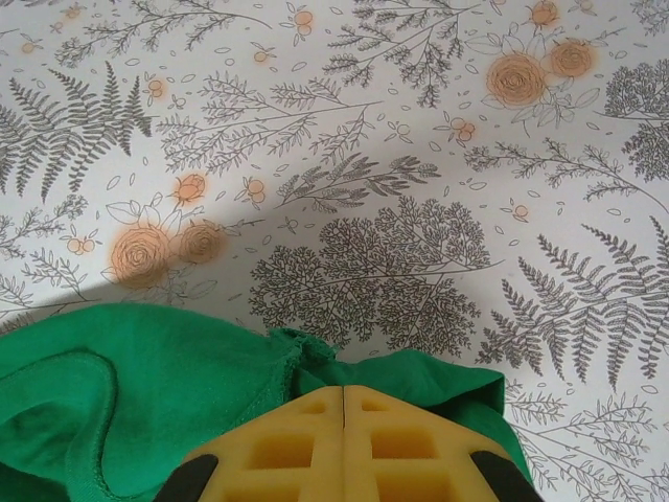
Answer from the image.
camera range to point column 345, row 355 = 10 inches
depth to point column 304, row 245 = 11 inches
point column 626, row 291 distance from viewpoint = 10 inches
point column 346, row 319 camera range = 10 inches
straight-line distance point column 107, row 317 to point column 346, row 319 = 6 inches
viewer distance to point column 459, row 348 = 10 inches
distance between point column 304, row 245 and point column 345, row 355 = 3 inches
